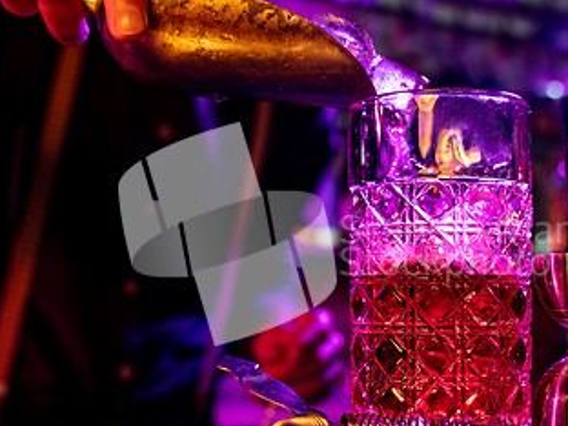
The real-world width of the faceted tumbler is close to eighty-three millimetres.
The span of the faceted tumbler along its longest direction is one hundred fifty-three millimetres.
